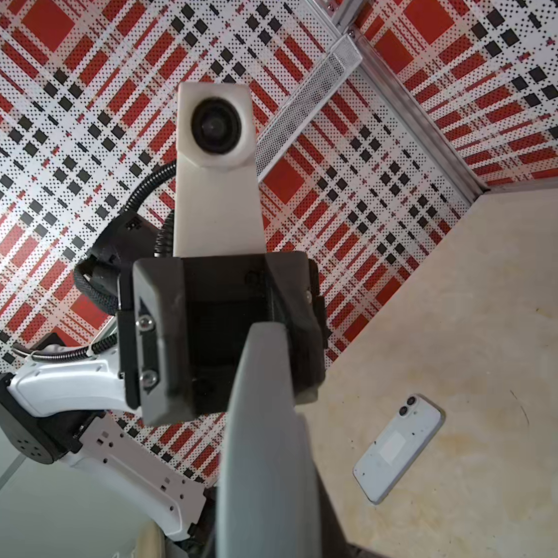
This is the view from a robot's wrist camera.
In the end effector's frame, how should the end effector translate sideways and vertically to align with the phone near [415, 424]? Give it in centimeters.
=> right 20.4 cm / down 27.8 cm
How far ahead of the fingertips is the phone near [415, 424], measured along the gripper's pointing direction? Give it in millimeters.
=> around 273 mm
